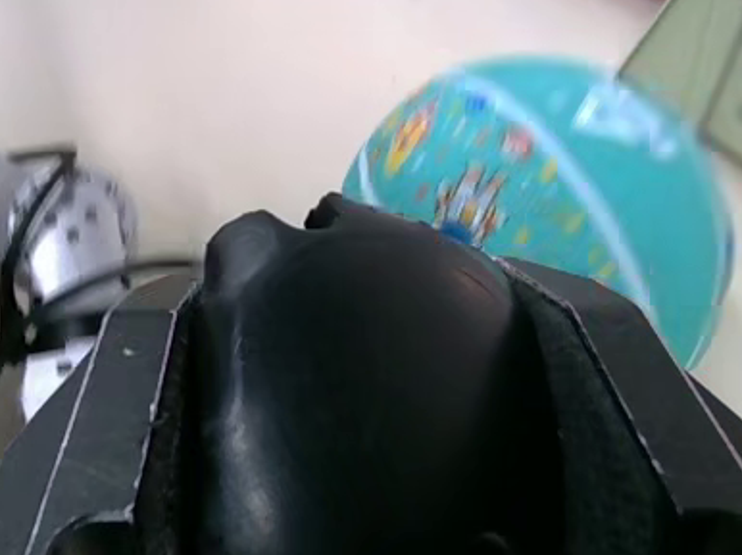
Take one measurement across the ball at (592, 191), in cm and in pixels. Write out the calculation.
Real span ≈ 14.5 cm
Endpoints: (408, 99), (730, 261)
Span in pixels = √((730 - 408)² + (261 - 99)²) = 360 px
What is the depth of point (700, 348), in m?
0.300
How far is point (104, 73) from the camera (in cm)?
52.5
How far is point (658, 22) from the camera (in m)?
0.509
